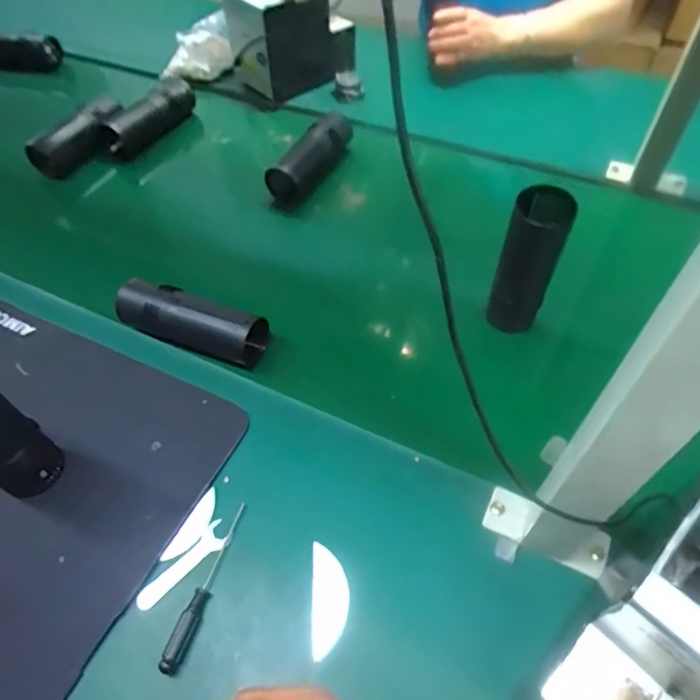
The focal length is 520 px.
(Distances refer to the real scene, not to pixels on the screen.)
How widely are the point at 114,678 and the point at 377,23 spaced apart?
129.8 centimetres

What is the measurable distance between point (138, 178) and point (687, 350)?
1.028 metres

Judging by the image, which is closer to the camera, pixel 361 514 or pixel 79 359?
pixel 361 514

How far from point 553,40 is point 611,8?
121 millimetres

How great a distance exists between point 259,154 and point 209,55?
0.811ft

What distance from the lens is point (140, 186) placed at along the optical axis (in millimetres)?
1041

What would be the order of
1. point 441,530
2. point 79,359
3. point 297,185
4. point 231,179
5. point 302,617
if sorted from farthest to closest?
point 231,179
point 297,185
point 79,359
point 441,530
point 302,617

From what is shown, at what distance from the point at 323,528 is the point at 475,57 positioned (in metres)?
0.950

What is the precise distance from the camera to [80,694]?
14.77 inches

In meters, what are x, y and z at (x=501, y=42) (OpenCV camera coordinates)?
(0.288, -0.585, 0.987)

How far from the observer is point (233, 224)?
1496 millimetres

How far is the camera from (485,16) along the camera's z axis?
978mm

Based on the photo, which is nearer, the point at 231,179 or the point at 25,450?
the point at 25,450

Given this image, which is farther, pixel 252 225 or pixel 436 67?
pixel 252 225

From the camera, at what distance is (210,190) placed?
1.292 metres

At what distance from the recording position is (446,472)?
0.477 m

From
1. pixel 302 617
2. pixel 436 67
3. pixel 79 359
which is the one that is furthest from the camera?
pixel 436 67

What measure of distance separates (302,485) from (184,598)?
0.132 metres

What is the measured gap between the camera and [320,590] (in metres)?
0.416

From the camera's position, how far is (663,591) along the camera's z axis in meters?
0.280

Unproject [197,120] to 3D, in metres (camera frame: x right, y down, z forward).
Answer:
(-0.324, -0.487, 1.100)

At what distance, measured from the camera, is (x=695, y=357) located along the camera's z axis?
0.716 ft

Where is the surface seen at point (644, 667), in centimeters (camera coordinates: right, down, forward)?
(17.7, 19.1, 31.2)
